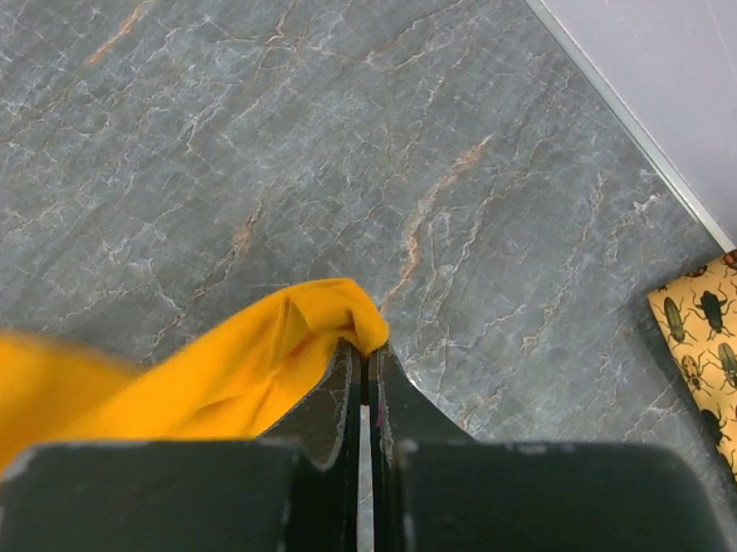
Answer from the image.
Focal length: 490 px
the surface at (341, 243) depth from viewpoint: 32.7 cm
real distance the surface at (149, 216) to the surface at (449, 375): 22.3 cm
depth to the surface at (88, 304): 31.4 cm
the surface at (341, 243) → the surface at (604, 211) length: 18.3 cm
